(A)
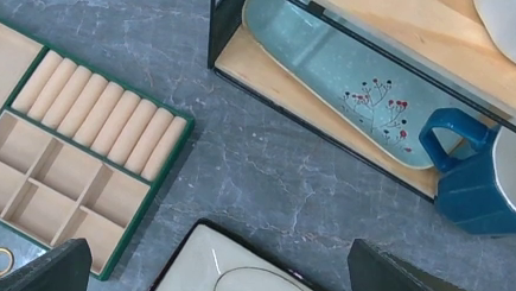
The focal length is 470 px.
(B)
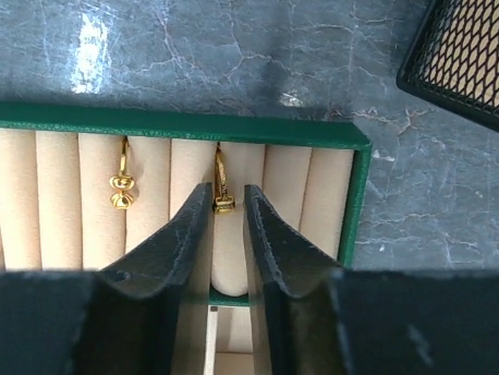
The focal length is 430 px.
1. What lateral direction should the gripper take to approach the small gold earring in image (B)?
left
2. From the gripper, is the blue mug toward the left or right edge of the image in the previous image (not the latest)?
right
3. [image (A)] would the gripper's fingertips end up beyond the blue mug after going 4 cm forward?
no
